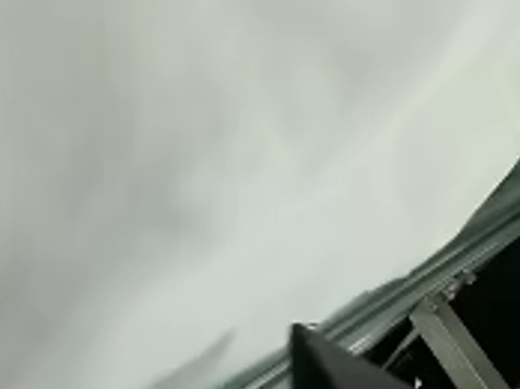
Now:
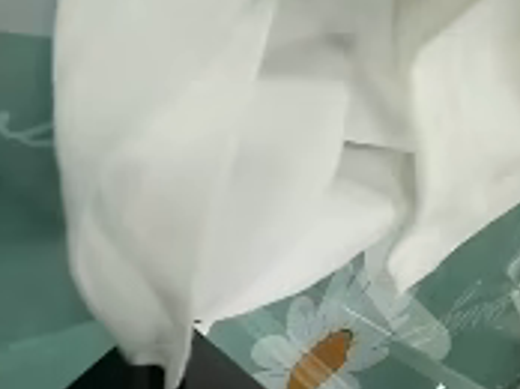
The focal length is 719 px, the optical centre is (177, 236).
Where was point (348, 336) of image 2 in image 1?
out of view
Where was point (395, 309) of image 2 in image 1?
out of view
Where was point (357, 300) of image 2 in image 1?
out of view
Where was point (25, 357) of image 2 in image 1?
out of view
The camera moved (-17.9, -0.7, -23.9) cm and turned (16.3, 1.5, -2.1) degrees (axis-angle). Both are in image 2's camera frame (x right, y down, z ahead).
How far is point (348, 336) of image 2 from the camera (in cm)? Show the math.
Same point in image 1: out of view, so can't triangulate
Depth by eye ~ 30.7 cm
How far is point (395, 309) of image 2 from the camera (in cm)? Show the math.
Same point in image 1: out of view, so can't triangulate
Depth by eye ~ 32.1 cm
